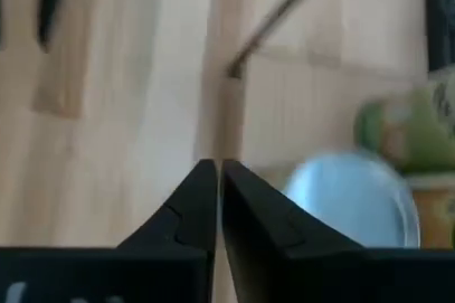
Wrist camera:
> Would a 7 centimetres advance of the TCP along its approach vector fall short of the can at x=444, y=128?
yes
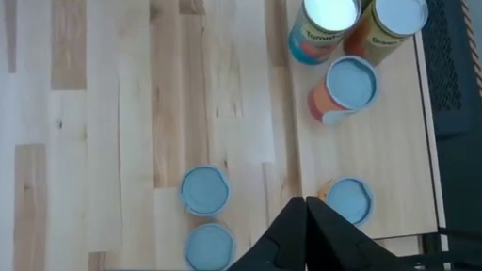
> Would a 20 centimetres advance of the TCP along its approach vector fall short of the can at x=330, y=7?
yes
